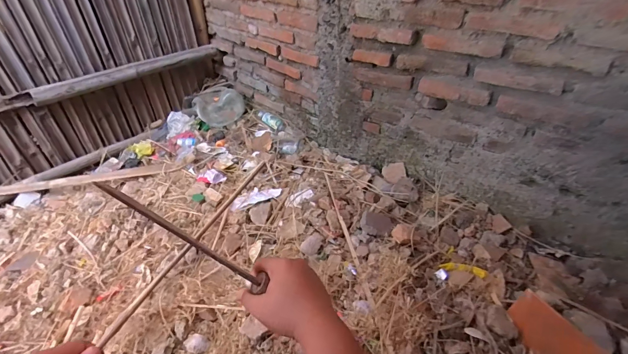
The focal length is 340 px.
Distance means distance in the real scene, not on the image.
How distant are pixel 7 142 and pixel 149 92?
53.9cm

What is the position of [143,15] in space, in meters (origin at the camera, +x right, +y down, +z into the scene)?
(-0.716, -0.677, 1.415)

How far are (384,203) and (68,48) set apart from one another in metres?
1.294

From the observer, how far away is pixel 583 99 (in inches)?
34.81

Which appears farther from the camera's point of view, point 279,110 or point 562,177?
point 279,110

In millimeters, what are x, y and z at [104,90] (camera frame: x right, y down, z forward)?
(-846, -349, 1364)

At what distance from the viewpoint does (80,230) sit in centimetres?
113.2

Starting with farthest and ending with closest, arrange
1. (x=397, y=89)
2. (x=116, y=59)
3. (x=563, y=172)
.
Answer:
(x=116, y=59), (x=397, y=89), (x=563, y=172)

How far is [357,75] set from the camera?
1.222m

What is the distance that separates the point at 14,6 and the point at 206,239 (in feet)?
3.280

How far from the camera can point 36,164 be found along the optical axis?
4.258 ft

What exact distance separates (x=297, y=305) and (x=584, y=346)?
0.713 metres

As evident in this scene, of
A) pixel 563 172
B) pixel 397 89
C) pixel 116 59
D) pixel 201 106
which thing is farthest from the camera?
pixel 201 106

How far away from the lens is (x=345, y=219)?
111.5cm

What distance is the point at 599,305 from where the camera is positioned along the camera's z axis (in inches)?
36.38

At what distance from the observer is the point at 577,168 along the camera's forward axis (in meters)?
0.963

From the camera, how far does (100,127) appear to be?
1430mm

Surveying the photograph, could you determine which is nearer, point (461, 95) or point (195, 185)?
point (461, 95)

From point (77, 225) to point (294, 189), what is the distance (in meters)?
0.749

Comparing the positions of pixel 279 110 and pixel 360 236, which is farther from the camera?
pixel 279 110

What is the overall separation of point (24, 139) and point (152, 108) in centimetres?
48.5

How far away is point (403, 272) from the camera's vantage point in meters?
0.898

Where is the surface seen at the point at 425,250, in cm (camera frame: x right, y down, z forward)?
(33.9, 22.5, 102.9)
